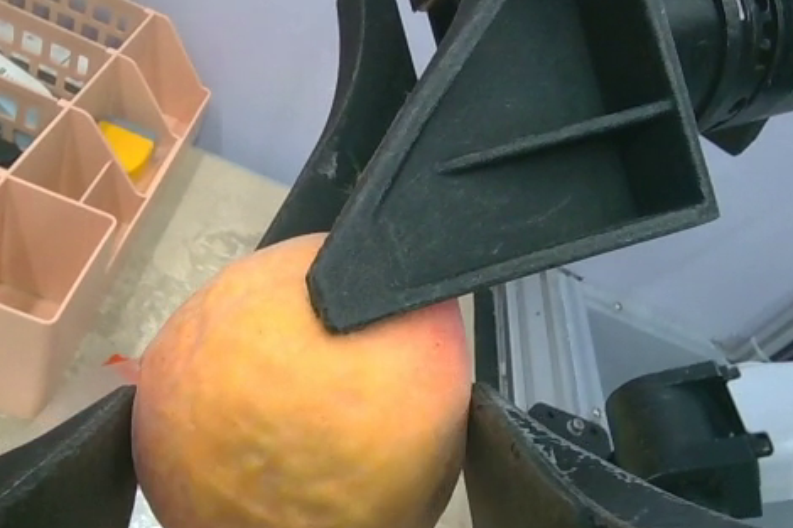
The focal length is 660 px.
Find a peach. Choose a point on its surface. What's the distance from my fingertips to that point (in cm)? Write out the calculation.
Where the fingertips would meet: at (302, 399), depth ≈ 14.8 cm
Peach: at (299, 419), depth ≈ 11.0 cm
Ahead = object depth − fingertip depth = 11.0 − 14.8 = -3.8 cm
Right of the fingertips ≈ 0.2 cm
Down from the fingertips ≈ -0.3 cm
Straight-line distance = √(ahead² + right² + down²) = √((-3.8)² + 0.2² + (-0.3)²) = 3.8 cm
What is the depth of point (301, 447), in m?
0.109
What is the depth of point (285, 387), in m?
0.110
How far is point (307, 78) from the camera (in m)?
0.567
